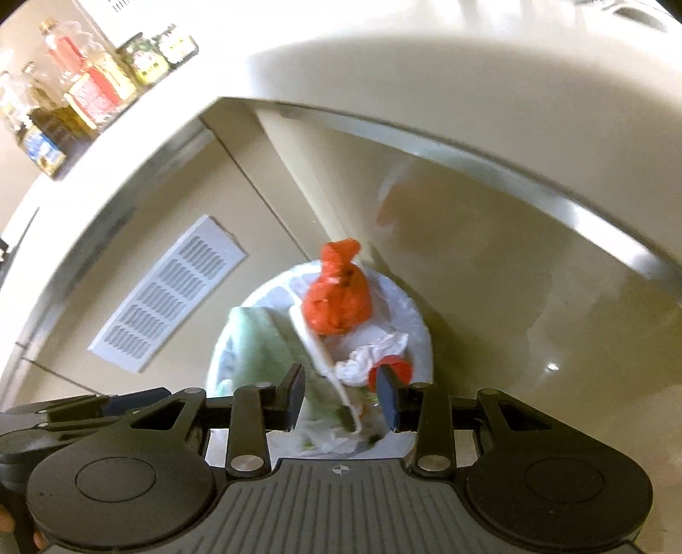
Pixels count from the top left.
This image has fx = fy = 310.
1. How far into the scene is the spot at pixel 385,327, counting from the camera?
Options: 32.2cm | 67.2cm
32.2cm
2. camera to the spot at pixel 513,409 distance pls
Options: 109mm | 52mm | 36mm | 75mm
75mm
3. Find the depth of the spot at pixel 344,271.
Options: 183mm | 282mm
282mm
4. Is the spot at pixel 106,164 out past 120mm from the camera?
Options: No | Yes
Yes
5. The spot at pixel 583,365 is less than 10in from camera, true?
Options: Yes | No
Yes
